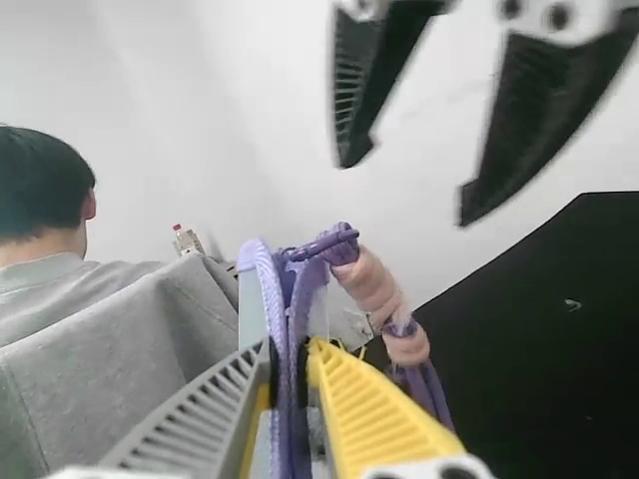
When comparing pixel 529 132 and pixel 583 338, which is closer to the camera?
pixel 529 132

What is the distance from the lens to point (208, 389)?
100mm

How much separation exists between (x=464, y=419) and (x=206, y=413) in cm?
32.7

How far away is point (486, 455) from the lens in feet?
1.048

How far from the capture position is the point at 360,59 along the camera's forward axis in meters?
0.160

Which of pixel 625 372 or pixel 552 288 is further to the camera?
pixel 552 288

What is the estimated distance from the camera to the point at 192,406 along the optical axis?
94mm

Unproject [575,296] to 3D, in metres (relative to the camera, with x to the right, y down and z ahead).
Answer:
(0.270, 0.063, 0.461)

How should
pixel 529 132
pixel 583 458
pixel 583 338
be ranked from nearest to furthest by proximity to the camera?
pixel 529 132
pixel 583 458
pixel 583 338

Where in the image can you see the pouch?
[255, 299]

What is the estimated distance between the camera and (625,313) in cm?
40.0

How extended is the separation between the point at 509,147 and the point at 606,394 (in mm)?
290

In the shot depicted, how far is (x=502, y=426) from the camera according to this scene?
33.9 cm

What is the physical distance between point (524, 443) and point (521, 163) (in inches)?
10.60

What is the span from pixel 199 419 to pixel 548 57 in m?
0.111

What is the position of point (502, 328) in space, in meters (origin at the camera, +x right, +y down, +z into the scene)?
(0.197, 0.096, 0.464)

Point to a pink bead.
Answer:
(374, 289)

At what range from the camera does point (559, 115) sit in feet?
0.367

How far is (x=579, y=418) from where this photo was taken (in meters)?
0.315
